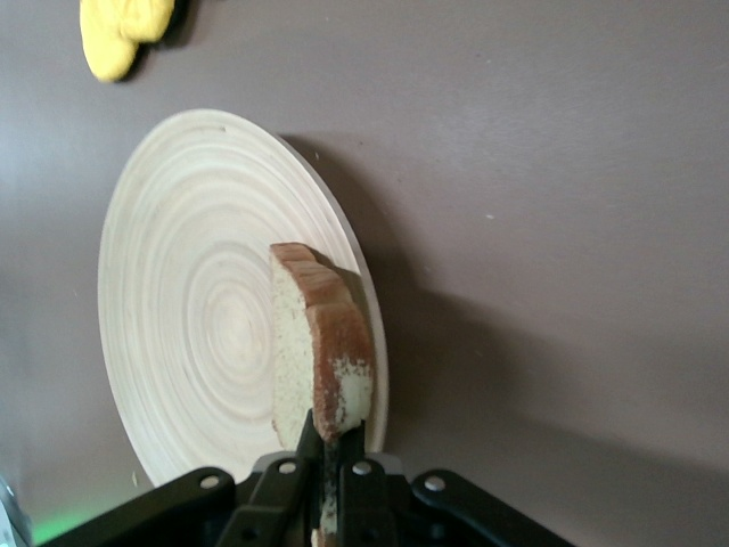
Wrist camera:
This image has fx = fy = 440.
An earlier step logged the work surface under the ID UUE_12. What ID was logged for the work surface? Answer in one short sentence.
The work surface was logged as UUE_12.

Range to pixel (539, 421), in cm? Answer in a sentence.
Its depth is about 21.1 centimeters.

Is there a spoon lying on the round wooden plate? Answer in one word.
No

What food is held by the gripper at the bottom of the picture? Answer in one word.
Bread

Range to the plate located at (216, 331), in cm? Tell me briefly.
Close to 33.2 centimeters.

Tell which is farther away: pixel (161, 48) or pixel (546, 304). Answer in a sentence.
Pixel (161, 48) sits farther back.

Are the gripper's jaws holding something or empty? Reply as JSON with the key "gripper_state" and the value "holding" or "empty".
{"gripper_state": "holding"}

How far away does pixel (154, 228) sit from the point where this was shot, in cm? Answer in a sentence.
It's about 34.6 centimeters away.

